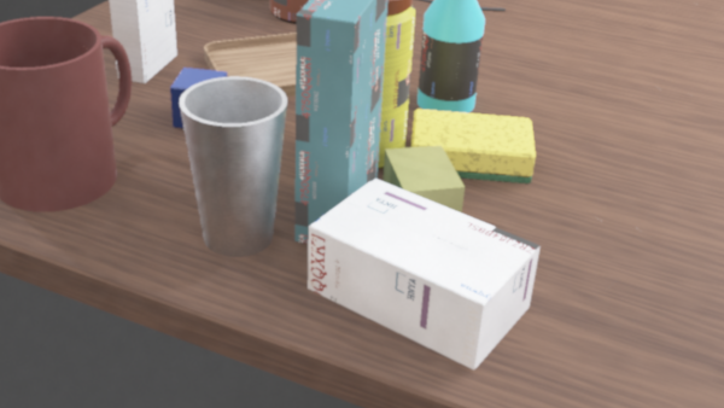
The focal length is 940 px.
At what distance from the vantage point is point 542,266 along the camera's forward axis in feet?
2.130

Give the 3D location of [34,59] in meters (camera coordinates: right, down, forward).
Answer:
(-0.246, -0.108, 0.702)

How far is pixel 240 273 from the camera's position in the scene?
628mm

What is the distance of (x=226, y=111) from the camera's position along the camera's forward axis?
2.095 ft

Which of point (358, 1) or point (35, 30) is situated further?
point (35, 30)

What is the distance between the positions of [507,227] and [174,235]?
0.240 m

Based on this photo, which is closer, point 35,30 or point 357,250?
point 357,250

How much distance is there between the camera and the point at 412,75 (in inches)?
35.15

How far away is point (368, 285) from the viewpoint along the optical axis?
22.87 inches

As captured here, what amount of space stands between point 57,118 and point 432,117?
29.5 centimetres

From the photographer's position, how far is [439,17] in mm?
784

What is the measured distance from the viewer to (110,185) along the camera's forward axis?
70.6 cm

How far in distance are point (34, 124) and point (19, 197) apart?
64 millimetres

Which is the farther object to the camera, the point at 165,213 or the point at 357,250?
the point at 165,213

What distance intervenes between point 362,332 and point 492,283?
3.57 inches

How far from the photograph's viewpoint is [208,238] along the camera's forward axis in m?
0.643

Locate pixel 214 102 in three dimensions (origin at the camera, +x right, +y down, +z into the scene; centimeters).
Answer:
(-10.0, -6.9, 63.2)
